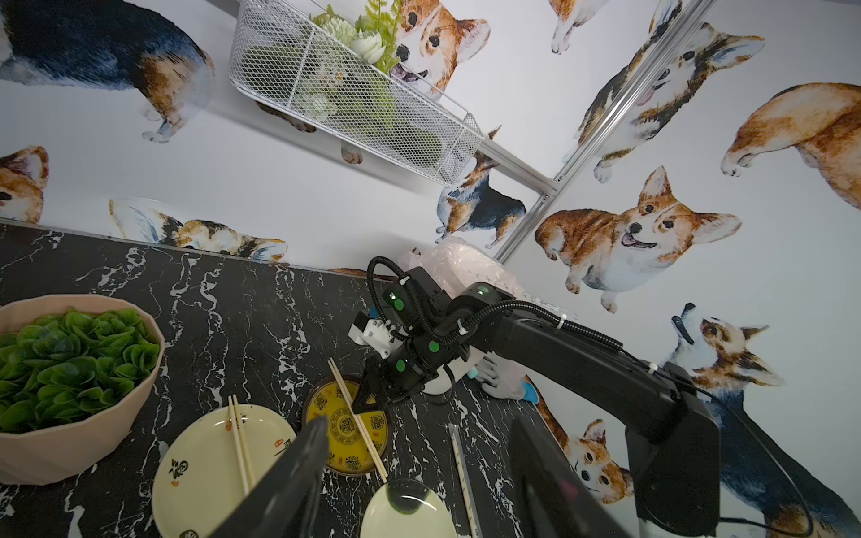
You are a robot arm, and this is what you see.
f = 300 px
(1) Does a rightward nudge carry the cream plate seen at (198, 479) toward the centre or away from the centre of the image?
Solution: toward the centre
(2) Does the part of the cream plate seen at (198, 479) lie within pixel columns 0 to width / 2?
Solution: yes
